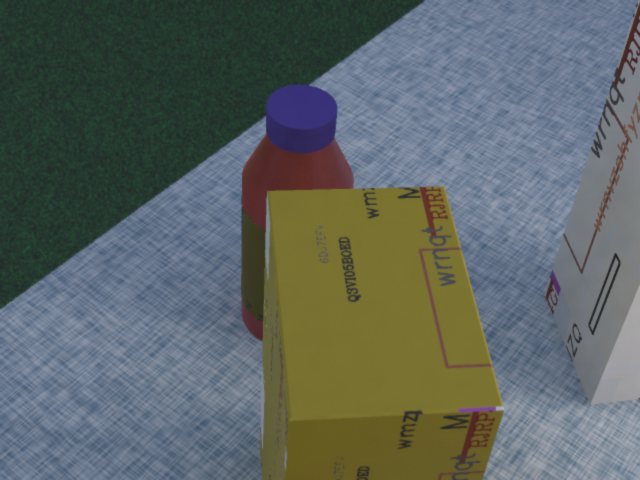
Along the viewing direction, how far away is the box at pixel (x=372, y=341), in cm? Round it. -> 32
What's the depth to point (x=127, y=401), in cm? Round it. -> 49
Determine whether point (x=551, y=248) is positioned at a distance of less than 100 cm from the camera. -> yes
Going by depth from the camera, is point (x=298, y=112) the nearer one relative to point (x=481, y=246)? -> yes
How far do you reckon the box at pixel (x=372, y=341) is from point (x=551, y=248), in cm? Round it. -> 28
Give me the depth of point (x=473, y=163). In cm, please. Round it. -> 62
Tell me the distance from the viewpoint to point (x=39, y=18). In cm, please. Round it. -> 220
